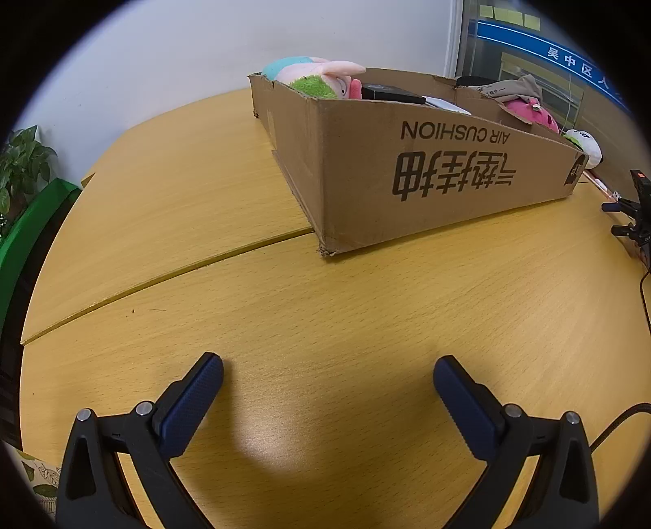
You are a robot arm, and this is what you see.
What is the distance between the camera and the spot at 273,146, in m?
Approximately 0.242 m.
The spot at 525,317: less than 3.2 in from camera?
nope
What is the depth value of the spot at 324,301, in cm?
That's 13.1 cm.
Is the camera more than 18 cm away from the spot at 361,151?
nope
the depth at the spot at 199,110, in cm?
Its depth is about 41.5 cm.
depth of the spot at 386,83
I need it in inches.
13.6 in from the camera.
